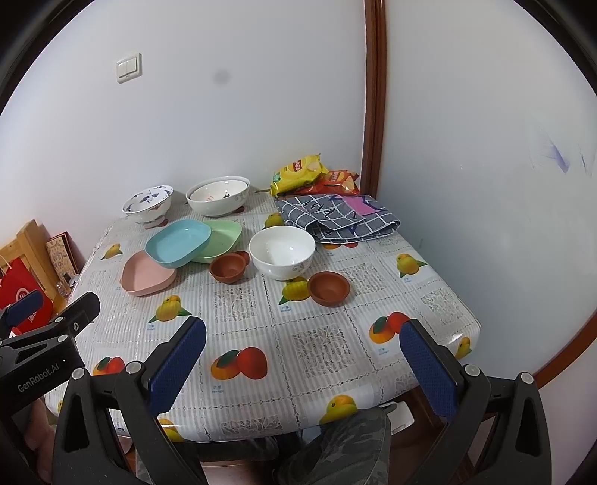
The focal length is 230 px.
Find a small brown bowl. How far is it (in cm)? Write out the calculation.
Pixel: (328, 287)
Edge pixels: (308, 289), (350, 289)
Apparent size = 350 − 308 = 42 px
True size ≈ 7.1 cm
Depth = focal length × true size / apparent size = 230 × 7.1 / 42 = 38.9 cm
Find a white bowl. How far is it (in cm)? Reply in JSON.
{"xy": [280, 251], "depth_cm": 47.0}
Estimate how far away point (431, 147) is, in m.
0.515
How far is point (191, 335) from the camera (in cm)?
9.0
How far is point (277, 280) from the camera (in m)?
0.433
